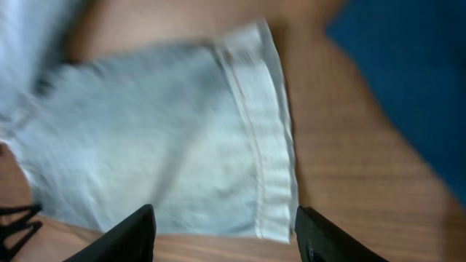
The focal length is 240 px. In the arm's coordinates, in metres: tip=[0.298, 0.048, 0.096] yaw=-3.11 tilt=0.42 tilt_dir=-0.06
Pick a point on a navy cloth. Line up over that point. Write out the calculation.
Navy cloth: at (400, 36)
Spot straight below the gripper: (288, 126)
Error right in the image ≈ 0.060 m
Error up in the image ≈ 0.068 m
Image right, in the arm's axes = (cos(yaw), sin(yaw)) = (cos(-3.11), sin(-3.11)) = (-1.000, -0.032)
Image up, in the arm's axes = (-sin(yaw), cos(yaw)) = (0.032, -1.000)
Move = error right * image right + error up * image up = 0.060 * (-1.000, -0.032) + 0.068 * (0.032, -1.000) = (-0.058, -0.070) m
Goal = tip + move = (0.298, 0.048) + (-0.058, -0.070) = (0.240, -0.022) m
Length of the move = sqrt((-0.058)^2 + (-0.070)^2) = 0.091 m
Already lined up (within 0.02 m)? 0.091 >= 0.02, so no
